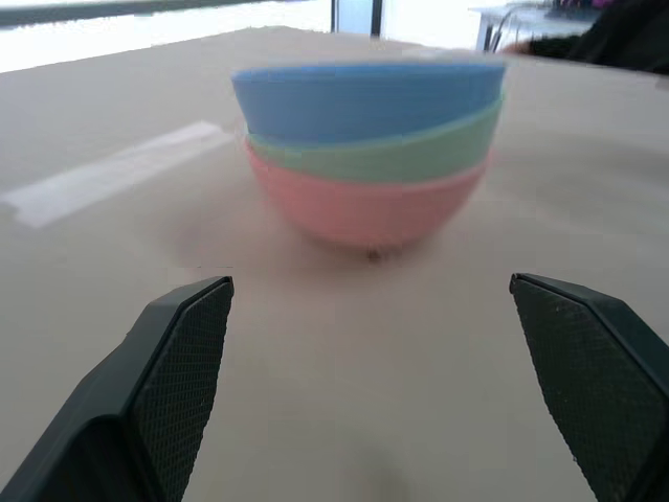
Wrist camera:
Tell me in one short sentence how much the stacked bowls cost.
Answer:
The photo doesn't show what the bowls cost, so I can't tell.
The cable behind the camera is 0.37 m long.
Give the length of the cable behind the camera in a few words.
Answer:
0.37 m long
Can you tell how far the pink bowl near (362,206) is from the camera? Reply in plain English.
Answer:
About 7.7 inches from the camera.
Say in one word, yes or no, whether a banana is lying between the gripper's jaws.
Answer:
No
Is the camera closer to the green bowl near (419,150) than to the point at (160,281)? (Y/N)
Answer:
Y.
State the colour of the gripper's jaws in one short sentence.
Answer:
The gripper's jaws are black.
